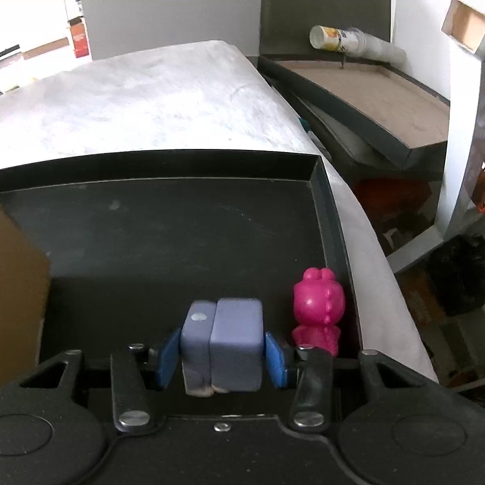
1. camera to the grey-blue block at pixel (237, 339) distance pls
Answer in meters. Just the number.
0.113
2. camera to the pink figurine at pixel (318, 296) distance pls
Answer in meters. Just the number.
0.134
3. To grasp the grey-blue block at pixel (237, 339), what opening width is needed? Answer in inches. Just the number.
1.0
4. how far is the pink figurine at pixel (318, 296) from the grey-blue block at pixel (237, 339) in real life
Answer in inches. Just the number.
2.2
